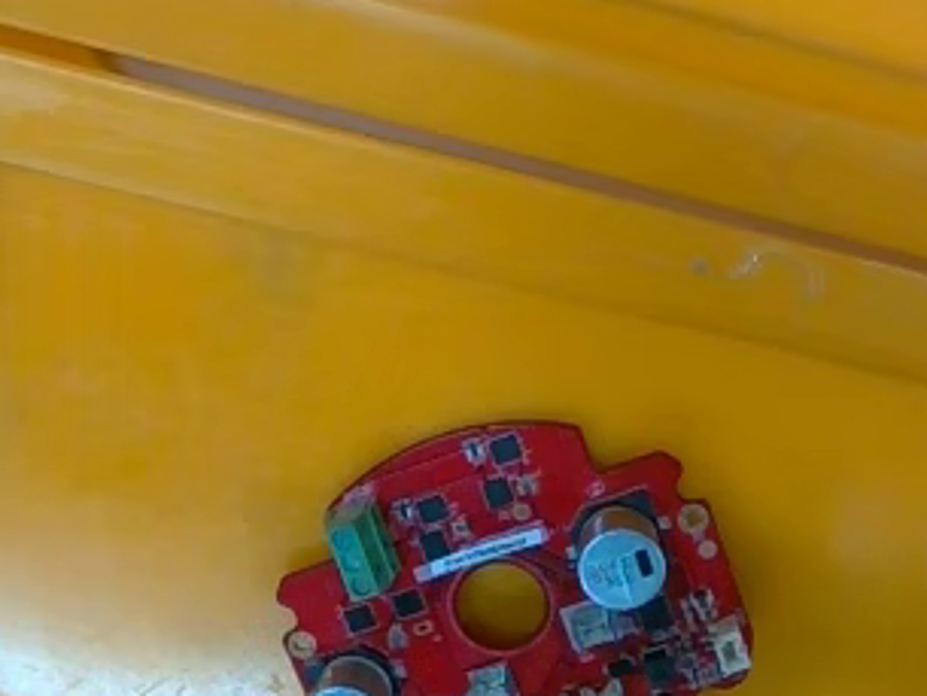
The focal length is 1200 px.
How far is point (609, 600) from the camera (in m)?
0.223
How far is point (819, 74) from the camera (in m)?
0.186
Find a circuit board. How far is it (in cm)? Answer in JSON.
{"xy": [636, 597], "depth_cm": 22.2}
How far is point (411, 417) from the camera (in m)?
0.237
